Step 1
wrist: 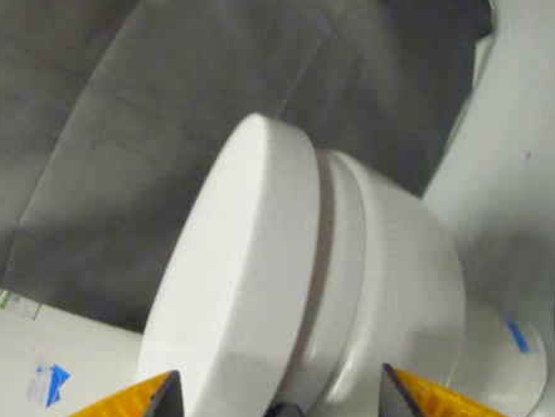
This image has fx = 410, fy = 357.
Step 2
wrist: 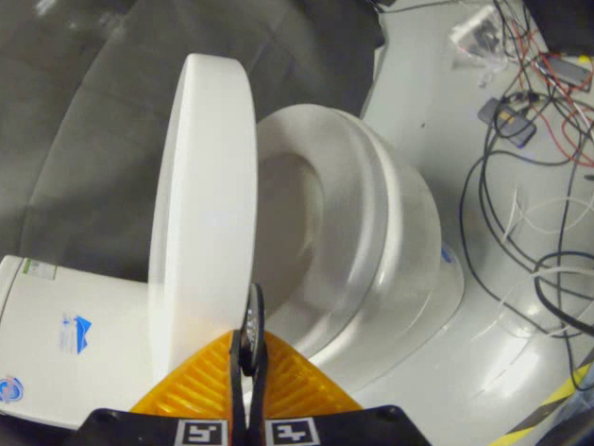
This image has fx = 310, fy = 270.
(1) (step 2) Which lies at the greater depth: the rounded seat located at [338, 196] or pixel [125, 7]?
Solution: Pixel [125, 7].
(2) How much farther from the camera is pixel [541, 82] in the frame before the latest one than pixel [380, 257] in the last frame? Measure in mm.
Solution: 380 millimeters.
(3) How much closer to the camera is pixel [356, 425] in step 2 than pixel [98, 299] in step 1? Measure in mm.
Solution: 686 millimeters.
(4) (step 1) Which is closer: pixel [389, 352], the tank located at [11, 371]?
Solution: Pixel [389, 352].
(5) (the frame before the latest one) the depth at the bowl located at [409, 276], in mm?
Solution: Roughly 232 millimeters.
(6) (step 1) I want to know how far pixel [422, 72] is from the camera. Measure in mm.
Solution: Roughly 745 millimeters.
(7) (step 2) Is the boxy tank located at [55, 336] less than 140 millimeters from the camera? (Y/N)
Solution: N.
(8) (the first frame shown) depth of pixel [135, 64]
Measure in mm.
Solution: Roughly 673 millimeters.
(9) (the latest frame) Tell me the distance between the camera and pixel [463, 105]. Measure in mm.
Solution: Roughly 552 millimeters.
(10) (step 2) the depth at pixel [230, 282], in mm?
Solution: Roughly 128 millimeters.
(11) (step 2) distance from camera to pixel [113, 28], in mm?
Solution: Roughly 464 millimeters.
